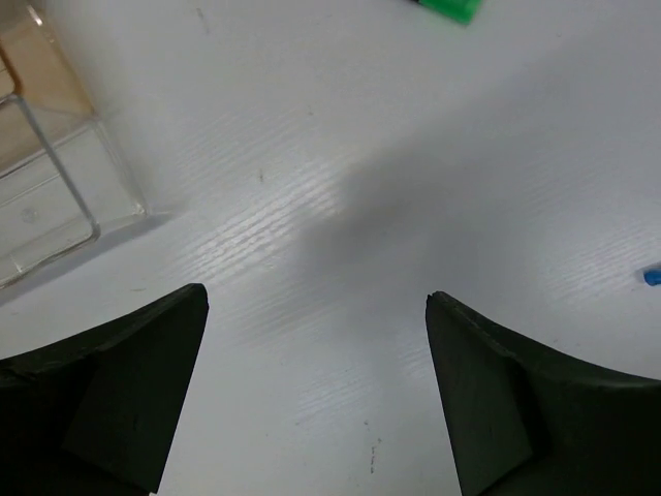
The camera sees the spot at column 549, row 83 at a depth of 24.0 cm.
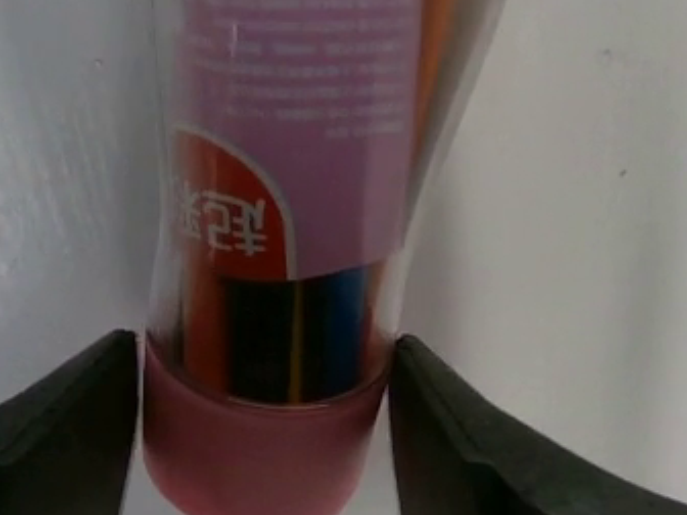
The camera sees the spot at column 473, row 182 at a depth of 15.3 cm.
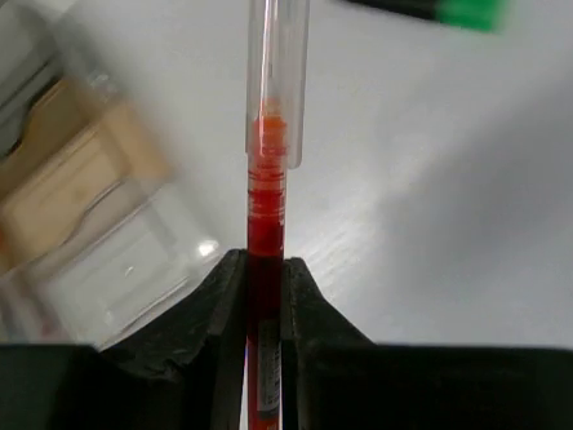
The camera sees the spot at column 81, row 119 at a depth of 38.3 cm.
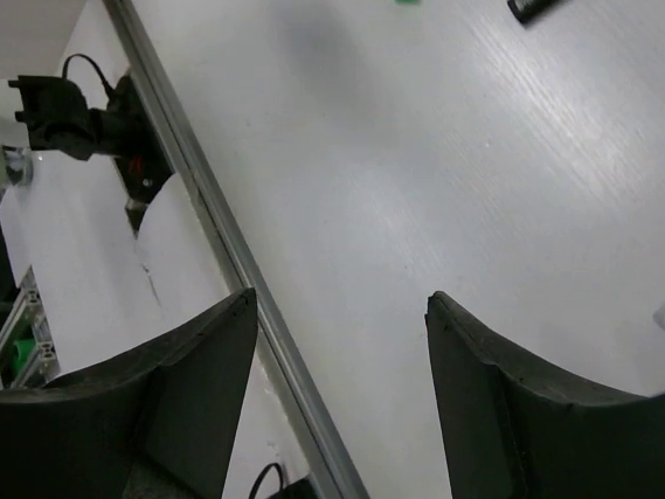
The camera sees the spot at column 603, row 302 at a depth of 29.9 cm.
